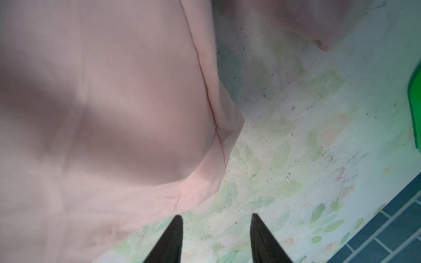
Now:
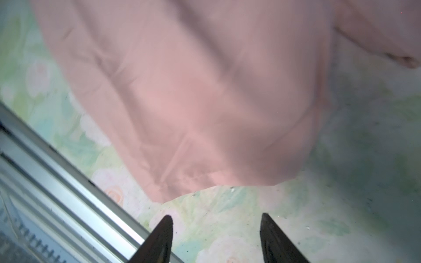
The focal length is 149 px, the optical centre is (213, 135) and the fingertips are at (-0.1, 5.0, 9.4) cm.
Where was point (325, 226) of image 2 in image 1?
[255, 204]
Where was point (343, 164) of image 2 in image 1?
[264, 154]
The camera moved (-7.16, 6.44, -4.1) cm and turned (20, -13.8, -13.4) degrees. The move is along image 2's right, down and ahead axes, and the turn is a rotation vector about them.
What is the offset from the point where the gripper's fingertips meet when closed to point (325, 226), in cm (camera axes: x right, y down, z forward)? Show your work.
In image 1: (255, 204)
Lens distortion: small
With the camera's turn undone = (255, 204) rotated by (-20, 13.8, 13.4) degrees = (285, 315)
Parallax in y = 315 - 226 = 89 px
Pixels from centre = 315 - 135 = 180 px
Depth = (focal length * move down - pixels from centre * move ahead) / parallax = (149 * 6.44 - 180 * (-4.1)) / 89 = (959.56 - (-738)) / 89 = 1697.56 / 89 = 19.1 cm
Right of the camera ~ 14.4 cm
Down from the camera ~ 10.9 cm
From the fingertips = (right, down, depth) - fingertips = (14.4, 10.9, 19.1) - (-0.1, 5.0, 9.4) = (14.5, 5.9, 9.7) cm
Would closing now pinch that exact spot? no
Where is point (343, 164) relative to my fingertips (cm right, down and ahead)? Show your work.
In image 1: (264, 154)
Lens distortion: small
With the camera's turn undone = (264, 154) rotated by (-20, 13.8, 13.4) degrees = (305, 239)
Parallax in y = 239 - 164 = 75 px
Pixels from centre = 239 - 135 = 104 px
Depth = (focal length * move down - pixels from centre * move ahead) / parallax = (149 * 6.44 - 104 * (-4.1)) / 75 = (959.56 - (-426.4)) / 75 = 1385.96 / 75 = 18.5 cm
Right of the camera ~ 16.1 cm
Down from the camera ~ 3.3 cm
From the fingertips = (right, down, depth) - fingertips = (16.1, 3.3, 18.5) - (-0.1, 5.0, 9.4) = (16.2, -1.7, 9.1) cm
Would closing now pinch that exact spot? no
